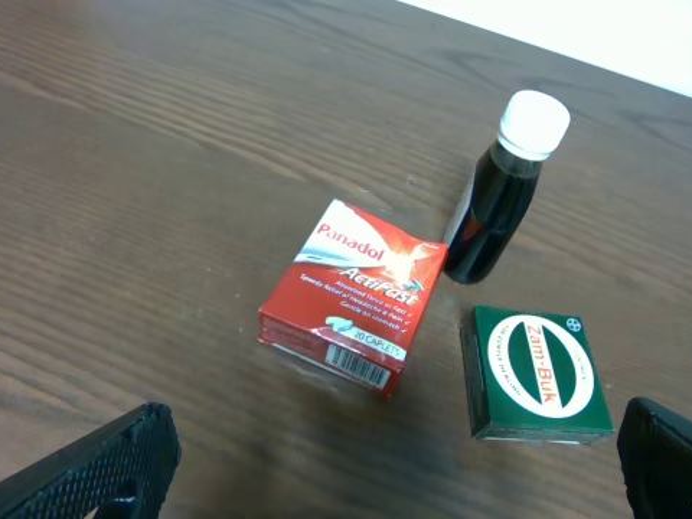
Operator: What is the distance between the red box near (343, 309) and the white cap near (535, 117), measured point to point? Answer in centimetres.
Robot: ~12.8 centimetres
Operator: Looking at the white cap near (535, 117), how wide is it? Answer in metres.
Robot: ~0.030 metres
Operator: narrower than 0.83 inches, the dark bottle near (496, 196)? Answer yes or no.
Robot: No
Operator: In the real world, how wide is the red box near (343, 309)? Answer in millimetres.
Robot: ~68 millimetres
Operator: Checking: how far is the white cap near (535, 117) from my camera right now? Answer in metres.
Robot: ~0.219 metres
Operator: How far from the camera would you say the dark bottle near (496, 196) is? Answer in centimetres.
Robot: ~24.1 centimetres
